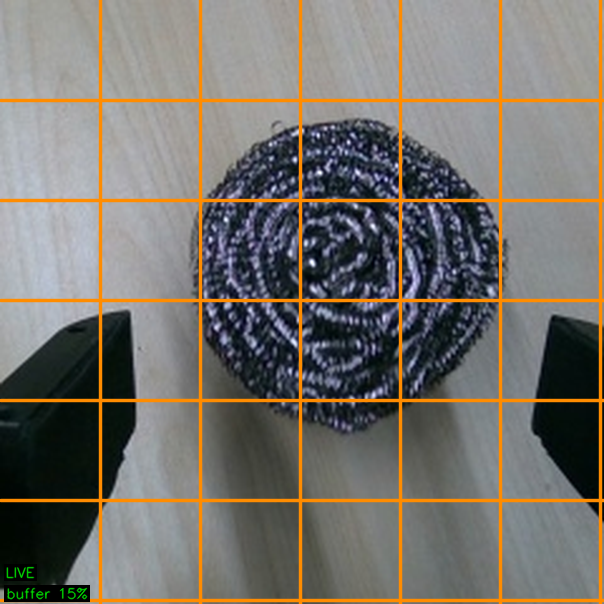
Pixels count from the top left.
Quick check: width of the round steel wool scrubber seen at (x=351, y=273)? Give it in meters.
0.053 metres
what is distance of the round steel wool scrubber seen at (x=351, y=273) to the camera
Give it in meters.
0.094 metres
